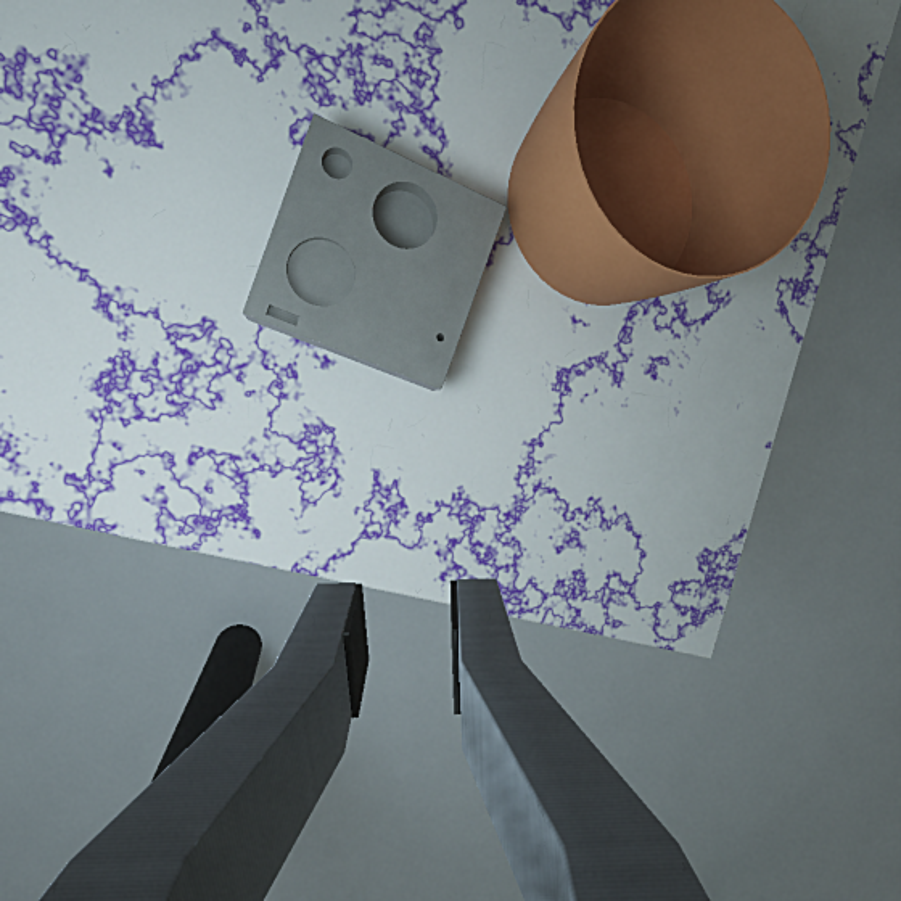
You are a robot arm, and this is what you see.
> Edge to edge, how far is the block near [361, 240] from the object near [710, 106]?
1.2cm.
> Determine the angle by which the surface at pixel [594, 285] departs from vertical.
3 deg.
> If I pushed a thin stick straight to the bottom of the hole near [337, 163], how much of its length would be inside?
1.2cm.
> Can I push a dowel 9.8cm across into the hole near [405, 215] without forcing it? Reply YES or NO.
NO.
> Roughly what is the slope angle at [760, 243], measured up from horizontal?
89 deg.
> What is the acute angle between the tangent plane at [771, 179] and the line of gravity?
2 deg.
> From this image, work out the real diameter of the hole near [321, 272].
5.0cm.
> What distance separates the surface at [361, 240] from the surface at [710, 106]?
30.8cm.
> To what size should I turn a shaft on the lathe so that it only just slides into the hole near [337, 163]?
2.3cm.
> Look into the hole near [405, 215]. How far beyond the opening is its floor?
1.9cm.
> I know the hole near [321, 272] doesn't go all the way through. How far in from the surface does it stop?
0.6cm.
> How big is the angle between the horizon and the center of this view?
76 deg.
